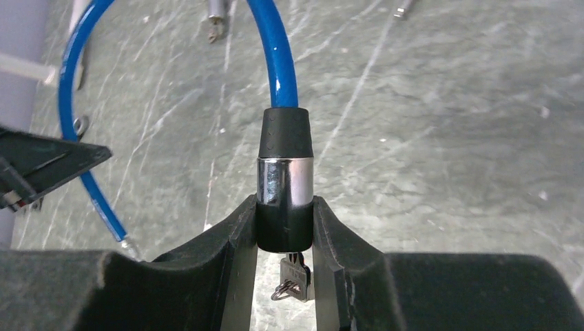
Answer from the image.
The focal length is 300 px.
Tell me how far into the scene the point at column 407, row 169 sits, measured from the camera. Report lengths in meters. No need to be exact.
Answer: 0.28 meters
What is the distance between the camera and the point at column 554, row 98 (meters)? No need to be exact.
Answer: 0.24 meters
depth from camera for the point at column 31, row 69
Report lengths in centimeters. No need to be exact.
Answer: 47 centimeters
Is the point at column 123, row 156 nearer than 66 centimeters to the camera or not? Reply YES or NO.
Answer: YES
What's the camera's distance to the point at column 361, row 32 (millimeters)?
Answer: 315 millimeters
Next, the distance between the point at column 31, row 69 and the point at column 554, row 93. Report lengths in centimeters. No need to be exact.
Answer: 68 centimeters
